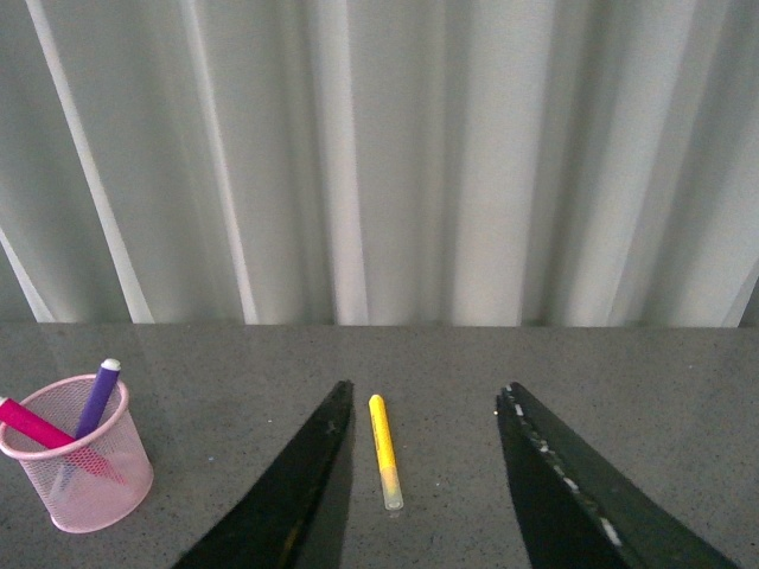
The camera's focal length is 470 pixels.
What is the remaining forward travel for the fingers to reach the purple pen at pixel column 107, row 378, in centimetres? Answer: 21.5 centimetres.
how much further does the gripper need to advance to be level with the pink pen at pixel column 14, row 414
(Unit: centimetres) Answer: 17.0 centimetres.
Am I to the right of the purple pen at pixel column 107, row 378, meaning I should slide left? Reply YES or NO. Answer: YES.
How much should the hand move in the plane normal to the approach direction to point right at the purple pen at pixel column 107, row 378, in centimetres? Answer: 22.9 centimetres left, 18.1 centimetres down.
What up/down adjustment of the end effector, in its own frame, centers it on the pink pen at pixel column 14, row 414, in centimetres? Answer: 17.7 centimetres down.
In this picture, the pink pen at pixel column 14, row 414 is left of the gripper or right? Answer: Left.
